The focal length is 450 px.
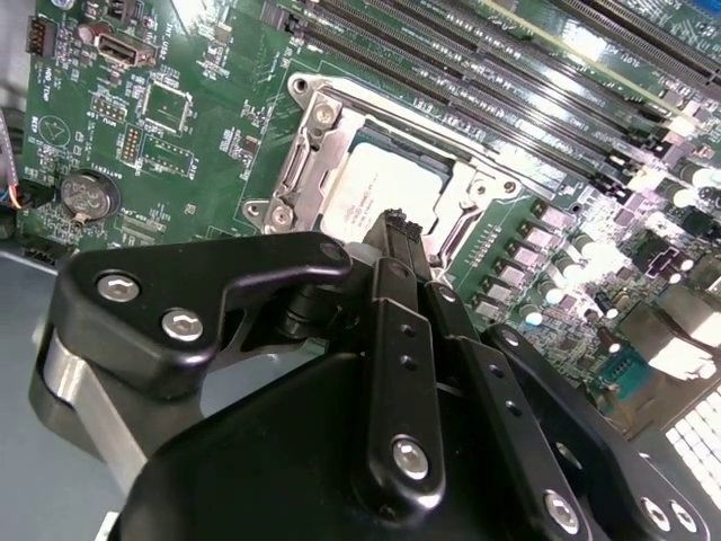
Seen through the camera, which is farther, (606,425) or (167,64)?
(167,64)

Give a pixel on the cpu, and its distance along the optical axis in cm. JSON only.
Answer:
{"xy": [377, 186], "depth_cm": 17.9}

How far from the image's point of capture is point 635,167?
0.552 ft

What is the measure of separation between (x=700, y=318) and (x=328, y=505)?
199 mm

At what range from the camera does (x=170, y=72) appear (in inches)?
6.60

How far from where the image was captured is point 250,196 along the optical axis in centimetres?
19.1

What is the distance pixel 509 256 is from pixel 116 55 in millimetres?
172

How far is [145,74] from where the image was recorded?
0.551 ft

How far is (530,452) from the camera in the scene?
0.074 meters

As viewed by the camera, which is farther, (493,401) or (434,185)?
(434,185)

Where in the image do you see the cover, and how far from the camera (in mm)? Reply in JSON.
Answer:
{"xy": [295, 169], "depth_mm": 178}

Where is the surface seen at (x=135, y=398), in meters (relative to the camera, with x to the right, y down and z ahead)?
(-0.034, 0.020, 0.068)

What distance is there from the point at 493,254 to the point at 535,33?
0.090m

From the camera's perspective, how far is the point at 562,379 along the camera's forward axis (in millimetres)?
111

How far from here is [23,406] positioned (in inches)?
5.95

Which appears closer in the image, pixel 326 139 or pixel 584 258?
pixel 326 139

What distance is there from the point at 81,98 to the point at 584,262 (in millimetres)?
223

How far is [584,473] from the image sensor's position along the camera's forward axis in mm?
91

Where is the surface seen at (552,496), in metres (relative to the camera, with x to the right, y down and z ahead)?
(0.029, 0.035, 0.067)
